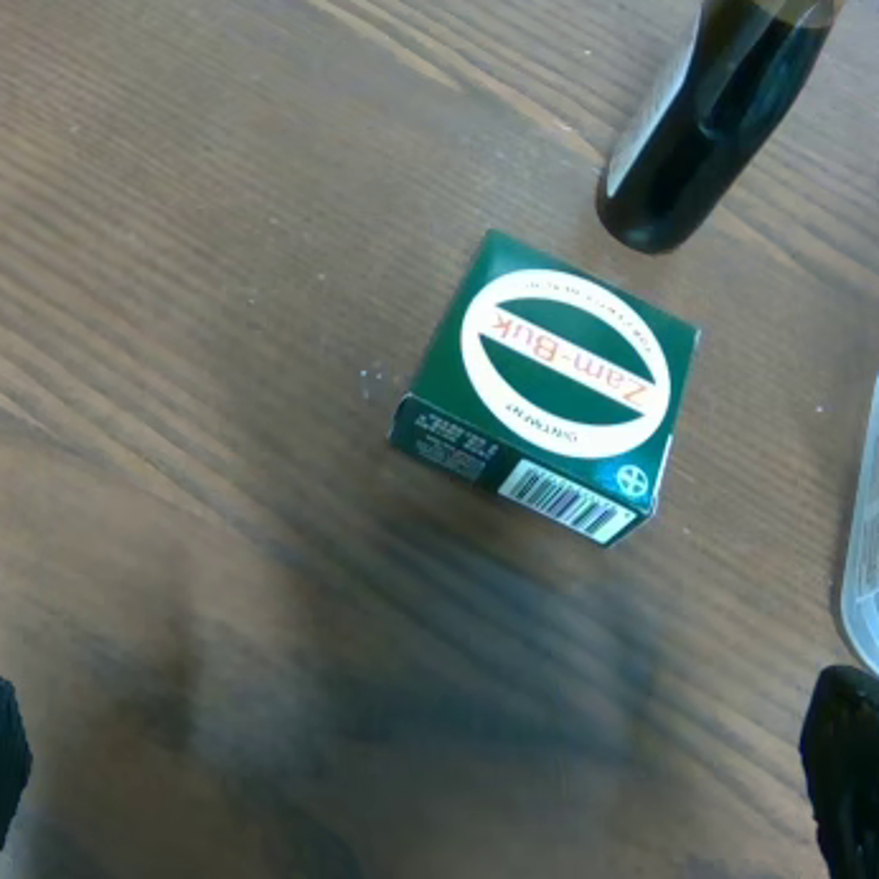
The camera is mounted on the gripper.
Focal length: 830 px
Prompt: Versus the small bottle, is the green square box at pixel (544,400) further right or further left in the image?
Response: Left.

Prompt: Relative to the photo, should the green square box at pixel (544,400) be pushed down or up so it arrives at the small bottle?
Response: Up.

